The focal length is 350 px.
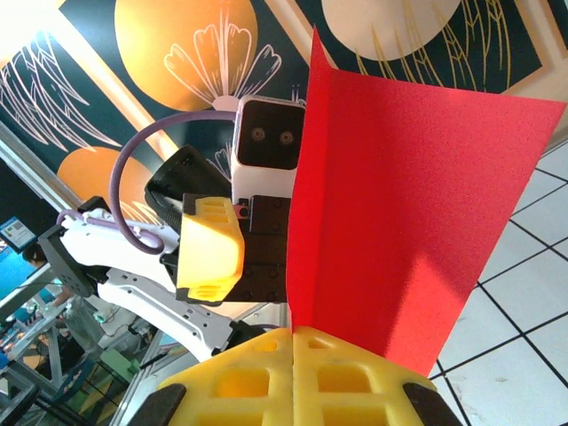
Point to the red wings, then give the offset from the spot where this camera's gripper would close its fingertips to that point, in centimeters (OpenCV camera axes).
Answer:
(417, 204), offset (4.3, -3.8, 2.4)

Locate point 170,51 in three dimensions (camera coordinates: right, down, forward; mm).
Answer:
(-213, -310, 656)

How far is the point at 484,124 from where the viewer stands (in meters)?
0.102

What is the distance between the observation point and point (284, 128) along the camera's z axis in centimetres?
22.1

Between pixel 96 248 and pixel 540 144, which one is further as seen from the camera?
pixel 96 248

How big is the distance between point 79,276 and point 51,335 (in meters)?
3.397

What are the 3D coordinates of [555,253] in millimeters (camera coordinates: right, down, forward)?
(353, 48, 451)

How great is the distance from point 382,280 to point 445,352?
386 mm

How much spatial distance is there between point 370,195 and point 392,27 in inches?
24.82

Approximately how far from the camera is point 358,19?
62.6cm

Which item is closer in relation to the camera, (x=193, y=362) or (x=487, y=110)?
(x=487, y=110)

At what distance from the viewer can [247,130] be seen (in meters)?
0.217

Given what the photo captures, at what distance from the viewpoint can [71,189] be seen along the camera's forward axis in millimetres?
768

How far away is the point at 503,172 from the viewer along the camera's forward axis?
0.343 ft

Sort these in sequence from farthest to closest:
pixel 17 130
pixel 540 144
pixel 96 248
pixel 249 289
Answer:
1. pixel 17 130
2. pixel 96 248
3. pixel 249 289
4. pixel 540 144

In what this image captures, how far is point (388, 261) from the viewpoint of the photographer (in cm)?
12.6

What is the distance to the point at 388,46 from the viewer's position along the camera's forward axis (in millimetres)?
641

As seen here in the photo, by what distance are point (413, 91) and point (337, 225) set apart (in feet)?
0.169
